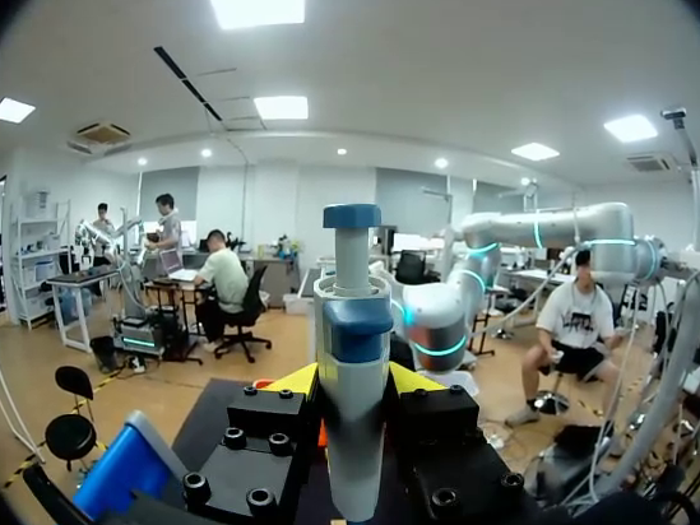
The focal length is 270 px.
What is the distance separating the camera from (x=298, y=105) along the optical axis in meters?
2.608

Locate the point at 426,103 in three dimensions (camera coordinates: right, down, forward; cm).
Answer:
(84.5, -176.1, 254.8)

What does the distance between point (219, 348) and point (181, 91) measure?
8.645 ft

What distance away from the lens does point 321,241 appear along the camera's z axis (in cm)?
535.8

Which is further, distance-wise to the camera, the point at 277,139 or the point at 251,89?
the point at 277,139

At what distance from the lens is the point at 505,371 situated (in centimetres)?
213.2

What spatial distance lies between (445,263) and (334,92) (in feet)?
6.828

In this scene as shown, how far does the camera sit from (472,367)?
89.03 inches

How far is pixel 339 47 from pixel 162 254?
7.724 feet

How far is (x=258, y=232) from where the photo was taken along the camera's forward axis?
5.060 m

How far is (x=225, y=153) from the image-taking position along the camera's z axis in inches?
162.19

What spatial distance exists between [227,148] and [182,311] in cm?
277.0

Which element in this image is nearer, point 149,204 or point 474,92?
point 474,92

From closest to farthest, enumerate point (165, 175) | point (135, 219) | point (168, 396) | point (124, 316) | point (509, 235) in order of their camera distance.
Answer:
point (509, 235)
point (168, 396)
point (124, 316)
point (135, 219)
point (165, 175)

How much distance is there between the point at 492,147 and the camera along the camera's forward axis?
359.9 centimetres

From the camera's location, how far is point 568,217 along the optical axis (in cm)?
47.7

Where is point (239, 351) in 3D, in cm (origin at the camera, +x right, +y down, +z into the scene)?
(-110.1, 87.9, 243.2)
